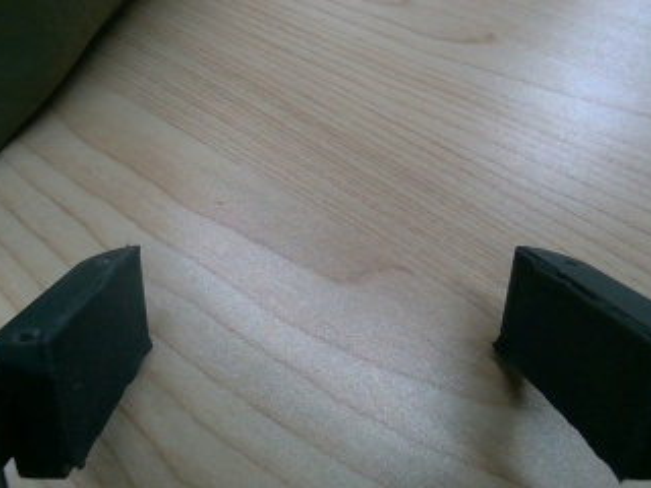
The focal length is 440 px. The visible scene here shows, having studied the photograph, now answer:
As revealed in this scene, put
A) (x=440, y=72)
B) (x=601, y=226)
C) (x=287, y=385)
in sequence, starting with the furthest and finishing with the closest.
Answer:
1. (x=440, y=72)
2. (x=601, y=226)
3. (x=287, y=385)

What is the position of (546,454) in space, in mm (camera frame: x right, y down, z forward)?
(46, 44, 97)

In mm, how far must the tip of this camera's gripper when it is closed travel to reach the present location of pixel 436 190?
40

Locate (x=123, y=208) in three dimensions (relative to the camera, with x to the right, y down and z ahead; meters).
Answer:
(-0.055, -0.010, 0.116)

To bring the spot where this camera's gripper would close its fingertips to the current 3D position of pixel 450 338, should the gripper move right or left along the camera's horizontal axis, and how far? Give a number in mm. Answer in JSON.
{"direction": "right", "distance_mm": 30}

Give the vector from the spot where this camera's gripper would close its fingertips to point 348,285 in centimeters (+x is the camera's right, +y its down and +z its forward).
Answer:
(0.6, 0.4, -0.2)

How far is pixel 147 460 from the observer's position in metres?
0.089

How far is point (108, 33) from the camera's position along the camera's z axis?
148mm

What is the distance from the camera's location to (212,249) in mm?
113

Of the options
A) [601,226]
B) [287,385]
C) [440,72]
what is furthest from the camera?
[440,72]

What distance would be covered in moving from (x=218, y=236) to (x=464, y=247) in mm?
64

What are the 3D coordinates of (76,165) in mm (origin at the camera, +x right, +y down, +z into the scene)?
(-72, -23, 122)

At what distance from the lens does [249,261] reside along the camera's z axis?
0.112m

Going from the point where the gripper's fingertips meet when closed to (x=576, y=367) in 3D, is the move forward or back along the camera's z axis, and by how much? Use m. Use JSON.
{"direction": "back", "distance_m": 0.038}

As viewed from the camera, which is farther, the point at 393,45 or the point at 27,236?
the point at 393,45

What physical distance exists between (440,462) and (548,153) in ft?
0.304

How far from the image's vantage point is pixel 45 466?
0.061 meters

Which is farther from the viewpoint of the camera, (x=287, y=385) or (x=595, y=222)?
(x=595, y=222)

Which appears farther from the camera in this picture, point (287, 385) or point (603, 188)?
point (603, 188)

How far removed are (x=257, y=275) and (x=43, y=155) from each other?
0.244ft

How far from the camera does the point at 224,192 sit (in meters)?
0.121

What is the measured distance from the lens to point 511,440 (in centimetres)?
9.7

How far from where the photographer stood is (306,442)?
0.094 meters

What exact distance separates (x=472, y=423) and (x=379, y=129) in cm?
8.4

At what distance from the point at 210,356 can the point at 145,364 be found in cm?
1.5

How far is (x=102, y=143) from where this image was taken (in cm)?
12.6

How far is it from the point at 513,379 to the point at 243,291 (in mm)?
66
